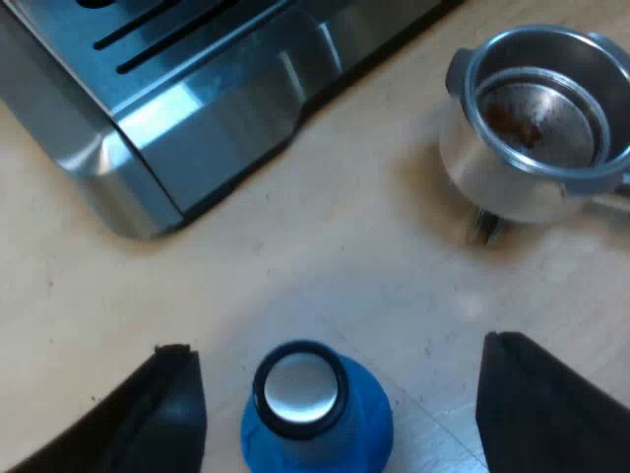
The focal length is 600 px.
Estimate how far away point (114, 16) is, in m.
0.22
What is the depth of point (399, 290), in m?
0.23
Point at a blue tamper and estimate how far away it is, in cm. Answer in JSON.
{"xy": [318, 411], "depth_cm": 14.1}
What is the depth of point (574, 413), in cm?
8.5
